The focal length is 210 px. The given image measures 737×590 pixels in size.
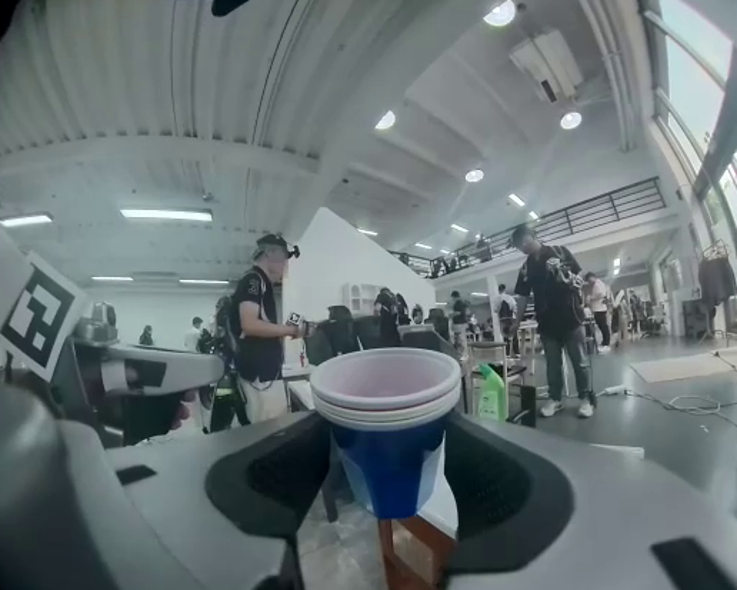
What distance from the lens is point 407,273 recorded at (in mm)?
5441

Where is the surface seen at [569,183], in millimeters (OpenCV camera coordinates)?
(5068, -2980, 3836)

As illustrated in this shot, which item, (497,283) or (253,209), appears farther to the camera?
(497,283)

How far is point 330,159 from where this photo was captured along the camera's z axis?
1.795 metres

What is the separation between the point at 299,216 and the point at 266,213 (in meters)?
0.639

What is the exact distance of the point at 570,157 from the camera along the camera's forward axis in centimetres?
357.2

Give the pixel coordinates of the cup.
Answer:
(387,439)

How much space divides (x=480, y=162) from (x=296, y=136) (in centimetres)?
636.6

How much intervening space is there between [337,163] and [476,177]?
4868 millimetres

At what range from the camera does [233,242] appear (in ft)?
11.785

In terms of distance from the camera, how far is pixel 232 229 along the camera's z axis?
10.423 ft

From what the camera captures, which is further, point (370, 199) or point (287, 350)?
point (370, 199)

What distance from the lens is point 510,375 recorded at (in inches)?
54.27

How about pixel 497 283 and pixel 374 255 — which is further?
pixel 497 283

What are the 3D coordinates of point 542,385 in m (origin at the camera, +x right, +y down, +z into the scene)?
(2.029, 1.061, 1.941)

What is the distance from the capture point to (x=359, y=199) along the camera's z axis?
7611mm

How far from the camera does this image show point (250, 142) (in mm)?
1661

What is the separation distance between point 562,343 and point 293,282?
366.5 centimetres
